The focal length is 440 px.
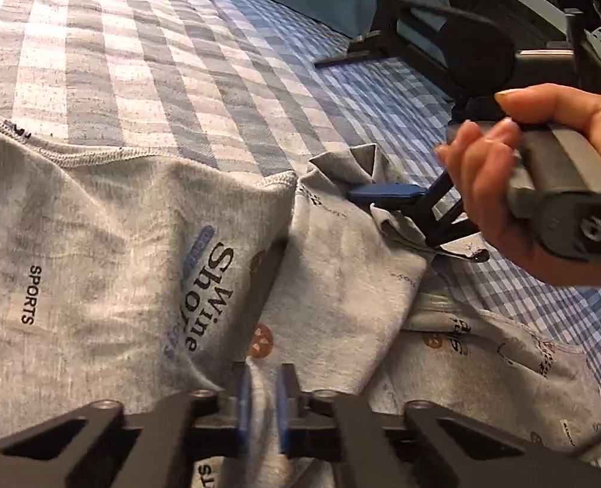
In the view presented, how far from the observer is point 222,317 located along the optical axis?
16.0cm

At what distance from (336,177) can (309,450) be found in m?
0.239

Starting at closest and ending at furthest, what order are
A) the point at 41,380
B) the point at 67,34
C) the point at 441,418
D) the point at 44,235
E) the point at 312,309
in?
1. the point at 441,418
2. the point at 41,380
3. the point at 44,235
4. the point at 312,309
5. the point at 67,34

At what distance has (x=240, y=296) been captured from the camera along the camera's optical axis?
0.552 ft

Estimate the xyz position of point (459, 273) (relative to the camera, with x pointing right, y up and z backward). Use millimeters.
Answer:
(131, -22, -344)

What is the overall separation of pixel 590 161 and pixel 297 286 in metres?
0.138

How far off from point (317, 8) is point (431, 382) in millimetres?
819

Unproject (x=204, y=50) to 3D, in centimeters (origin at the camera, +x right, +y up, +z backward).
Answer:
(-8.7, 18.4, -38.1)

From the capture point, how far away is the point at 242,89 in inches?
14.07

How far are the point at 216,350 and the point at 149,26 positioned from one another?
33.6 cm

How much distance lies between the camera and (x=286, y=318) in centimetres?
18.5

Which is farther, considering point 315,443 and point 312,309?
point 312,309

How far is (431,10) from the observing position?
0.206 metres

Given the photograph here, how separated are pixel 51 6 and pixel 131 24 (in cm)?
7.7

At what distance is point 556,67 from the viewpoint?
0.617ft

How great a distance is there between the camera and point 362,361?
19.5cm

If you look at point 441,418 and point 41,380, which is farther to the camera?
point 41,380

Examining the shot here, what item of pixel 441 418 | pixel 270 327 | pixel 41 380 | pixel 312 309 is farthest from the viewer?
pixel 312 309

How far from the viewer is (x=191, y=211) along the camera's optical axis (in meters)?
0.165

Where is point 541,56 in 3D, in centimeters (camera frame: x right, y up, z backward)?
(12.8, 9.9, -19.1)

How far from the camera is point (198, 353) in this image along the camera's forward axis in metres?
0.148

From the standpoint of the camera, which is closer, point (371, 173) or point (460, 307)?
point (460, 307)

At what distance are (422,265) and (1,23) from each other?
0.351 meters
